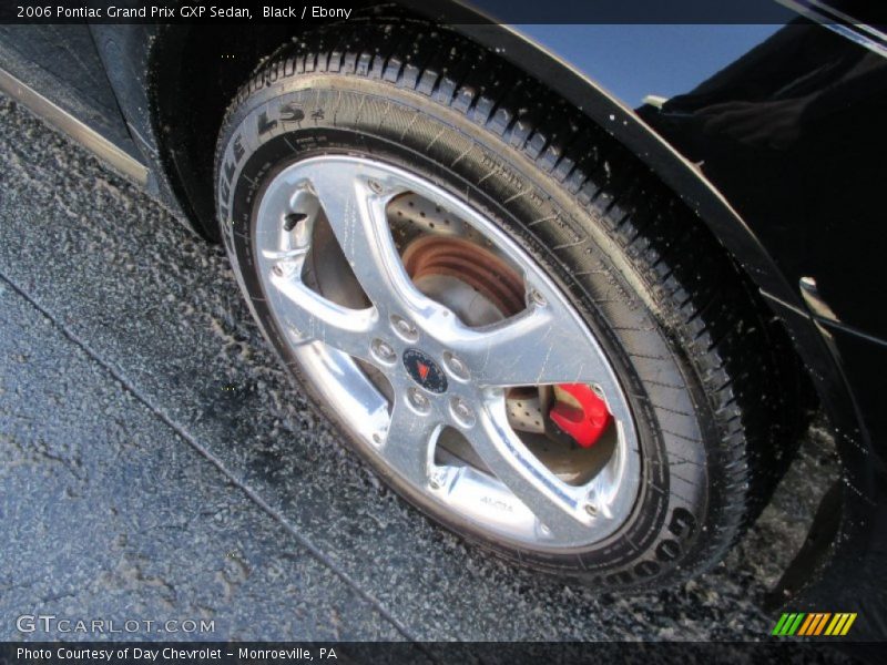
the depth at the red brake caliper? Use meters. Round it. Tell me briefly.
Close to 1.4 meters.
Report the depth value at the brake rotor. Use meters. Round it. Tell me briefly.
1.4 meters or so.
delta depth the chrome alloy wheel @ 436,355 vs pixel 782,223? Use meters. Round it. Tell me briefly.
0.3 meters more distance.
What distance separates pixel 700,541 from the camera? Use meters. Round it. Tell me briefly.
Roughly 1.3 meters.
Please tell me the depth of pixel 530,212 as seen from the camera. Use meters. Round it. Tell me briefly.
Close to 1.2 meters.
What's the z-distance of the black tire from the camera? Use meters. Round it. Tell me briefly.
Roughly 1.2 meters from the viewpoint.
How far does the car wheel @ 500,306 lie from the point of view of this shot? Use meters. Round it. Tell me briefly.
Roughly 1.4 meters from the viewpoint.
